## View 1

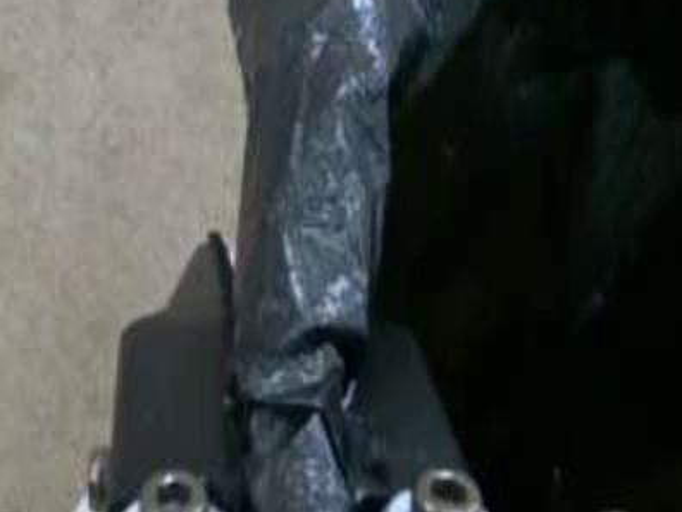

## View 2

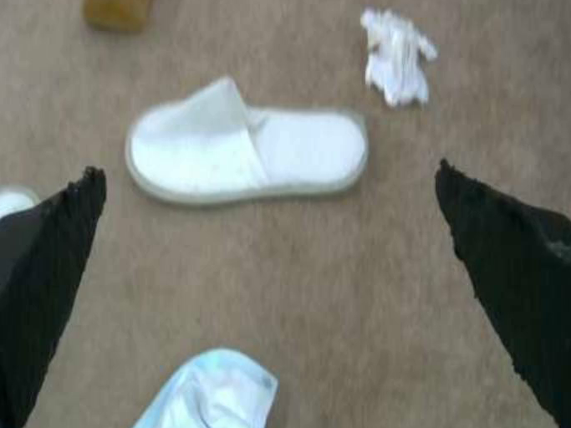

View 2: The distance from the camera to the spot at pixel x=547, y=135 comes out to 50.1 centimetres.
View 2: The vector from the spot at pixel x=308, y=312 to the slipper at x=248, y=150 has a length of 14.6 centimetres.
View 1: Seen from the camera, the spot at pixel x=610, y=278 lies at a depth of 21.3 centimetres.
